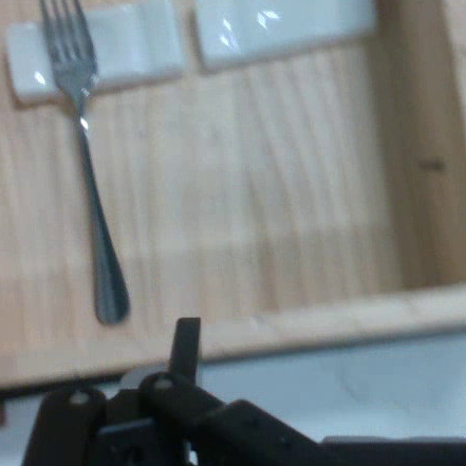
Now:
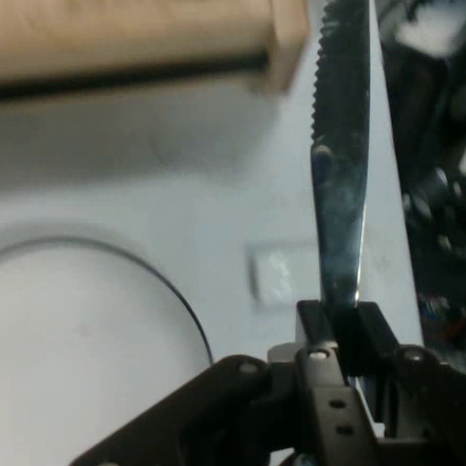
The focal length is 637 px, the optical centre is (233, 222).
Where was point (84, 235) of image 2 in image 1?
out of view
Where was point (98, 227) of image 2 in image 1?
out of view
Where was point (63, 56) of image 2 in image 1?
[288, 348]
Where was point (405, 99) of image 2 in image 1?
out of view
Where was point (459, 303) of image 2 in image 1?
out of view
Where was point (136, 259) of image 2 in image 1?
out of view
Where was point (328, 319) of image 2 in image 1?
on the gripper
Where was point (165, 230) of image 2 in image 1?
out of view
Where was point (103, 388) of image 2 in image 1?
out of view
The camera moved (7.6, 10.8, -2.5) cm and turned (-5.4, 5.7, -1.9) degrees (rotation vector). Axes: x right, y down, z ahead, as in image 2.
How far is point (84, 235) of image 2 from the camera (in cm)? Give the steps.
In image 1: out of view, so can't triangulate
Depth by eye ≈ 39.8 cm
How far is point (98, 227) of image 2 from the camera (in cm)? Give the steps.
In image 1: out of view, so can't triangulate
Depth by eye ≈ 39.8 cm
